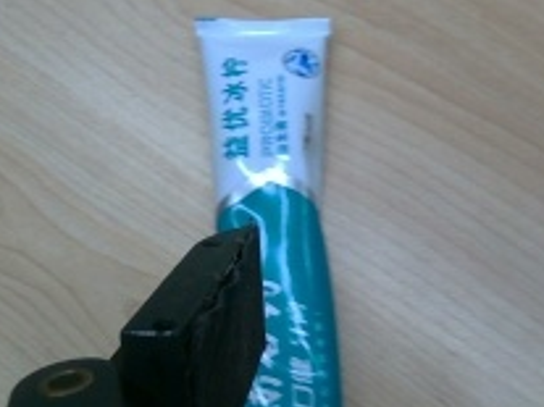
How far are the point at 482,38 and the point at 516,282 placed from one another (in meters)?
0.093

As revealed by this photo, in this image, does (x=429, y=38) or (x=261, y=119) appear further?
(x=429, y=38)

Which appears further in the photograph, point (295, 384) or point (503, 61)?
point (503, 61)

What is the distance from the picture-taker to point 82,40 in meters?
0.220

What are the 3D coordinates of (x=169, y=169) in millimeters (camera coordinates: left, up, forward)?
(33, 11, 200)

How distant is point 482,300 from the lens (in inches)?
6.84

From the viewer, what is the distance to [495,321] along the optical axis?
171 millimetres

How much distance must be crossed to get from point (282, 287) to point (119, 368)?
0.092 meters

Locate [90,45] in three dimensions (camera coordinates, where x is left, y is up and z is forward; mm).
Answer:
(62, 55, 219)

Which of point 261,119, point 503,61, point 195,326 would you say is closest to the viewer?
point 195,326

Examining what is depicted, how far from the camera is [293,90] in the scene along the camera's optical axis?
7.28 inches

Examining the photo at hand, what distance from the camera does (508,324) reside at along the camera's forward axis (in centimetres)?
17.0

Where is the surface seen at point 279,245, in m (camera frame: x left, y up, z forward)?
(-0.003, -0.012, 0.166)

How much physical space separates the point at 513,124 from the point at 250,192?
0.096 m

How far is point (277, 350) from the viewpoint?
0.517 ft

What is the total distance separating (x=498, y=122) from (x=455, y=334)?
0.253 ft

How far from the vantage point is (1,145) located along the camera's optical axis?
0.209m

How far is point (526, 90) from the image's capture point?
196mm

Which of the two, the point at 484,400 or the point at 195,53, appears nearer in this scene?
the point at 484,400

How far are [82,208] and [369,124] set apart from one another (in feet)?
0.322

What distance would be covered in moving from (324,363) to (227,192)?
2.26 inches

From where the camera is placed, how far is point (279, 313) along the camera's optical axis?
0.160 metres

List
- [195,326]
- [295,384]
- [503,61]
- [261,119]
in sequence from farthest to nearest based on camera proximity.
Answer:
[503,61], [261,119], [295,384], [195,326]
